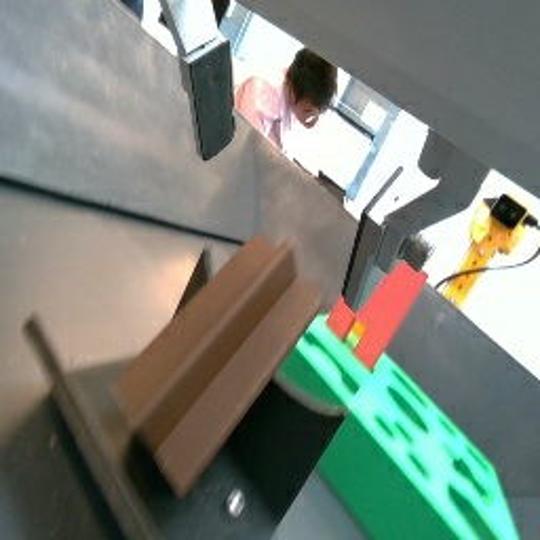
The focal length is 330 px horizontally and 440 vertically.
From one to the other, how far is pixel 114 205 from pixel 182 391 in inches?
10.52

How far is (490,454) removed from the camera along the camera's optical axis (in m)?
0.49

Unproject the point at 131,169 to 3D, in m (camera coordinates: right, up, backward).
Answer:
(-0.156, 0.089, -0.388)

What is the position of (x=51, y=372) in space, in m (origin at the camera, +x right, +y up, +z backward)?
(-0.087, -0.031, -0.133)

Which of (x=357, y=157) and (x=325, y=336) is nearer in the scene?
(x=325, y=336)

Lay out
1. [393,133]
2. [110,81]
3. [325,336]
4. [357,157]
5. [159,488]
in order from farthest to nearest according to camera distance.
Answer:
[357,157], [393,133], [110,81], [325,336], [159,488]

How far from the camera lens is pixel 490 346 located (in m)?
0.51

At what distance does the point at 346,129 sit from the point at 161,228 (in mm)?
1948

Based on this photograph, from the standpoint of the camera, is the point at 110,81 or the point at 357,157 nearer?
the point at 110,81

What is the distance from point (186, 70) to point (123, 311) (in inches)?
6.17

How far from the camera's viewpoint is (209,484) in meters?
0.18

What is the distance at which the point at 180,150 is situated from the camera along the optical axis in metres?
0.48

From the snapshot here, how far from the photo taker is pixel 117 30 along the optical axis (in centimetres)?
39.8

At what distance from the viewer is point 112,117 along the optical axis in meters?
0.37

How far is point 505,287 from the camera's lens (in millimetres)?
1801

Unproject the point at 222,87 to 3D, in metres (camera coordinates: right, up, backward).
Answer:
(-0.021, 0.069, -0.166)

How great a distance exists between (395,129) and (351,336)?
1758mm

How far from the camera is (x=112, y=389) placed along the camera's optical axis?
187 mm

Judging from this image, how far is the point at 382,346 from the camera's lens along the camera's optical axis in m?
0.35

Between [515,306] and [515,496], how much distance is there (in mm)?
1649

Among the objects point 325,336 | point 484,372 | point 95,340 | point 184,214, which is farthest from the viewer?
point 484,372

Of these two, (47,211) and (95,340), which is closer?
(95,340)

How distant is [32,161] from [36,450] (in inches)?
8.61
